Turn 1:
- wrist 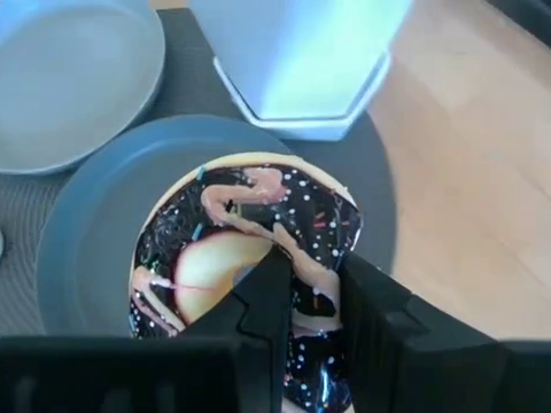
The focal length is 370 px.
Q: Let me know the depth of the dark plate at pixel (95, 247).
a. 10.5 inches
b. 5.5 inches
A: a
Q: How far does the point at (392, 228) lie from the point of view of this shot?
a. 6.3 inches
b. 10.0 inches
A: b
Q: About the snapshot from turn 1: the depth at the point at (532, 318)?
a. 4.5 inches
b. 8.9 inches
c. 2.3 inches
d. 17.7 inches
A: b
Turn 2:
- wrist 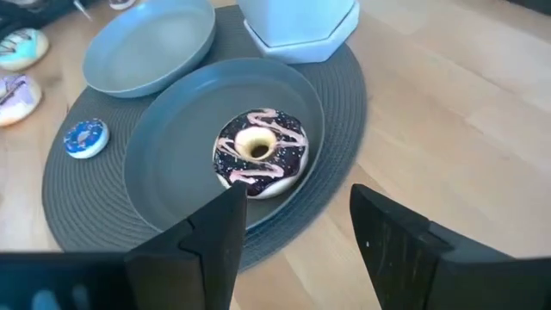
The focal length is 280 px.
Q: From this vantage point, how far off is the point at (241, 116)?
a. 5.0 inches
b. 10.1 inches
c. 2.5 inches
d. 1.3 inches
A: b
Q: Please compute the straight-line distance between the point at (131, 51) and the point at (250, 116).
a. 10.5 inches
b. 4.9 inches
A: a
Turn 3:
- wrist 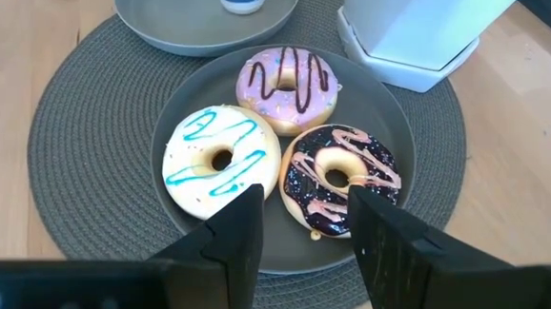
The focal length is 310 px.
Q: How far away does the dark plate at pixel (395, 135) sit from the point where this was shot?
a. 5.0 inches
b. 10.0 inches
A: b
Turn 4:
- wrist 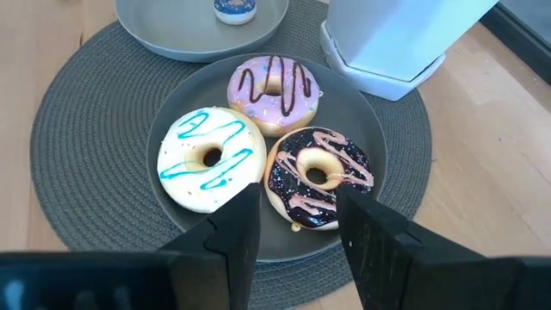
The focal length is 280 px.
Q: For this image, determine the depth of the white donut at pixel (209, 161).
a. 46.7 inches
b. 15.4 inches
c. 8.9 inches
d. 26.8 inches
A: c
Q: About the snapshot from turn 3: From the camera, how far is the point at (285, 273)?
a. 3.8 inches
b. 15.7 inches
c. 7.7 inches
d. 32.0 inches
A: c
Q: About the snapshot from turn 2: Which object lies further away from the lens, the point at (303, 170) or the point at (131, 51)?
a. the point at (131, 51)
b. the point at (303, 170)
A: a
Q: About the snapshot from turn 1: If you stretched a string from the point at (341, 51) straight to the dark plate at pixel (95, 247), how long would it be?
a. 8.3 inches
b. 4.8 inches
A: a
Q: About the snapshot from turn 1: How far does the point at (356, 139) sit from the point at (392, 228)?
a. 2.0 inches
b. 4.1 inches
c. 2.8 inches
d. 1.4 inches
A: c
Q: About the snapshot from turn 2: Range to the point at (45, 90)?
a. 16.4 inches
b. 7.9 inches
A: a
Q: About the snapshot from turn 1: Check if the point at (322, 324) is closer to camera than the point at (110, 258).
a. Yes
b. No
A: a
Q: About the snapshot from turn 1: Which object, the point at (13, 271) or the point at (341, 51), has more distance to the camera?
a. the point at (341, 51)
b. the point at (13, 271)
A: b
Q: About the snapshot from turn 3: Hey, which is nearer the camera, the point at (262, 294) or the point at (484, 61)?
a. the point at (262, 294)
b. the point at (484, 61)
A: a
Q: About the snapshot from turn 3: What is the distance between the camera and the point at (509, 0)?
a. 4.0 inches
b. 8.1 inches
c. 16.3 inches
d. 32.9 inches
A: b
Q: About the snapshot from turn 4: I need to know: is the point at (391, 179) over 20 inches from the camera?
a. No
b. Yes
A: a
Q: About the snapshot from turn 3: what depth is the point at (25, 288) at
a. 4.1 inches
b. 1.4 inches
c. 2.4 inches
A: b
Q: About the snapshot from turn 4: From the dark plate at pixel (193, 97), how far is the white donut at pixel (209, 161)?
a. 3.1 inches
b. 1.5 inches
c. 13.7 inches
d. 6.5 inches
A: a
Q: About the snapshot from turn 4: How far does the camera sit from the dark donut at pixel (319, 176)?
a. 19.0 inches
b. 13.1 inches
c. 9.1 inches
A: c
